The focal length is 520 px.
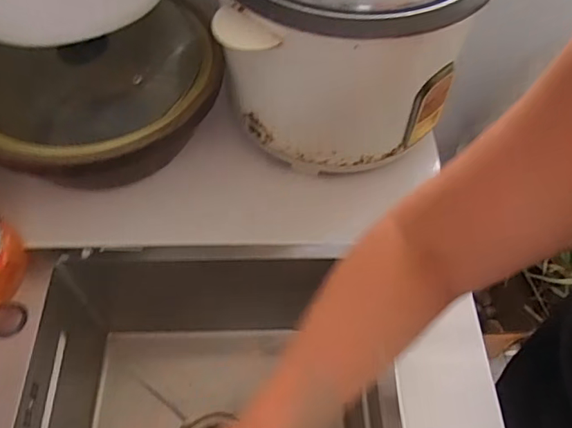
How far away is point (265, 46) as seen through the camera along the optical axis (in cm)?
50.9

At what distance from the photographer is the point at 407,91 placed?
57.0 cm

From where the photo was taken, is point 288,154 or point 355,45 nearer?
point 355,45

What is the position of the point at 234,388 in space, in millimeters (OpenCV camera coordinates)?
(-73, 247, 729)

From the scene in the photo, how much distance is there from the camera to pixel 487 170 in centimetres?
32.2

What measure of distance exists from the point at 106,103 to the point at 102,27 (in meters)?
0.16

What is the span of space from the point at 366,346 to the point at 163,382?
0.42 m

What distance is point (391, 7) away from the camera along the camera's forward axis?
48.7 centimetres

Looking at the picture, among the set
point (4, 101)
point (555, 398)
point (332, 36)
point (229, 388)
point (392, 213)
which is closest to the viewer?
point (392, 213)

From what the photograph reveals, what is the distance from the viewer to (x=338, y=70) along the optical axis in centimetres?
52.1

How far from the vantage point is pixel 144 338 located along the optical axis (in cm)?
76.8

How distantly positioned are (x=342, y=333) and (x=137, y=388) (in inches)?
16.87

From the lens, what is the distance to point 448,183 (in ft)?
1.16

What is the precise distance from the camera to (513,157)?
0.30 metres

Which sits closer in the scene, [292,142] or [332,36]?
[332,36]

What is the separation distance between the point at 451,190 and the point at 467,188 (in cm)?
1.4

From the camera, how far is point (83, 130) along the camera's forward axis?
27.44 inches

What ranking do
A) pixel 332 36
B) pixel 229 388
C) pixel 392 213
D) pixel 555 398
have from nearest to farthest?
1. pixel 392 213
2. pixel 332 36
3. pixel 555 398
4. pixel 229 388

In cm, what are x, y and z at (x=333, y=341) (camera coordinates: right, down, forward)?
(3.6, 9.9, 40.2)

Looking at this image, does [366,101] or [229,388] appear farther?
[229,388]

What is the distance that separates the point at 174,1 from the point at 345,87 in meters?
0.28

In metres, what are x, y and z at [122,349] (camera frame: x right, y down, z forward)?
(-0.237, 0.197, 0.749)

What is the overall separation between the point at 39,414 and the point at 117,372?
186 millimetres
